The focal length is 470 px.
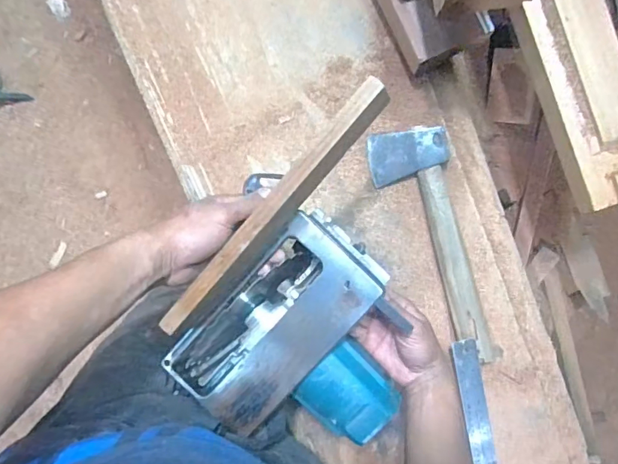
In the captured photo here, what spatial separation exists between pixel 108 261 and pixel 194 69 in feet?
1.204

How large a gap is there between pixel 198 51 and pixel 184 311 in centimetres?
38.7

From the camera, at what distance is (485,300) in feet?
2.174

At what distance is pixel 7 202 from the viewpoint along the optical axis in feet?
4.381

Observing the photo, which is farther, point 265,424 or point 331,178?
point 331,178

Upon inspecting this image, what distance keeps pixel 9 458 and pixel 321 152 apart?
0.394 m

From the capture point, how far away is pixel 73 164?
133.2 centimetres

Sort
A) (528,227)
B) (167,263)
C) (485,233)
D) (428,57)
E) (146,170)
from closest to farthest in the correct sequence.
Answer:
(167,263), (428,57), (485,233), (528,227), (146,170)

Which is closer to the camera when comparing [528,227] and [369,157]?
[369,157]

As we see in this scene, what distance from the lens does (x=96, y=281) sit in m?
0.407

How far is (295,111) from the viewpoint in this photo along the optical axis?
68.4 centimetres

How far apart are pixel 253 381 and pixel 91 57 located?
1.120 m

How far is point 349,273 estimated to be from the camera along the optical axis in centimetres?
48.8

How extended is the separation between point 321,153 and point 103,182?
1.035 m

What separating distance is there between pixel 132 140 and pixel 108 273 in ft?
3.268

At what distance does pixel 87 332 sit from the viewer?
39.0cm

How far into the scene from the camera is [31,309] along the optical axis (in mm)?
360

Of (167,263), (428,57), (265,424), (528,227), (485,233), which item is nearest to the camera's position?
(167,263)

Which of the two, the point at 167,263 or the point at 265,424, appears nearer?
the point at 167,263

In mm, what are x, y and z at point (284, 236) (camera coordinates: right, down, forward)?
(-23, 6, 510)

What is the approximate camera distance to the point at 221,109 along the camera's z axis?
69.4 centimetres

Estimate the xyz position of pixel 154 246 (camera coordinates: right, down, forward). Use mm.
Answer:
(-132, 15, 443)

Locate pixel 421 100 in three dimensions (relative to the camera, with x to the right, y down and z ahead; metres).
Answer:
(0.165, -0.188, 0.678)
